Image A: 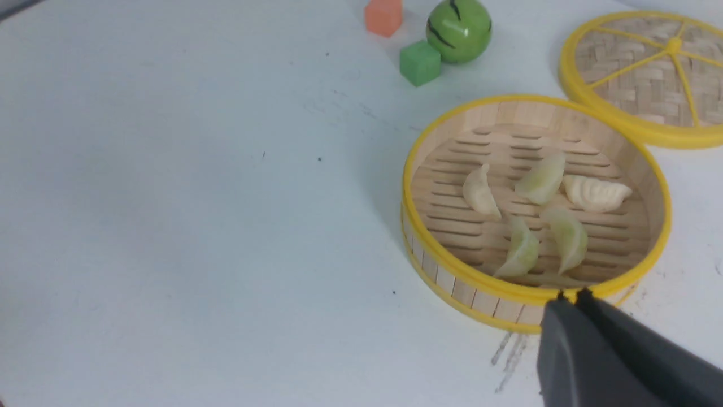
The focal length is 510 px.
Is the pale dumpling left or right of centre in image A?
Right.
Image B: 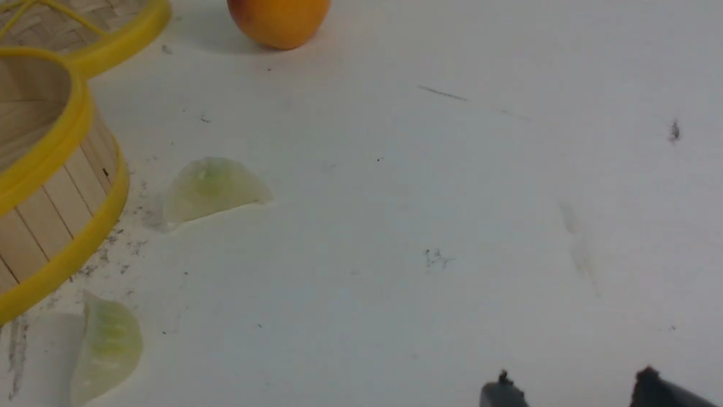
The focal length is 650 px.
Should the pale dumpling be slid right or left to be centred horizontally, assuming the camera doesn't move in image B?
Right.
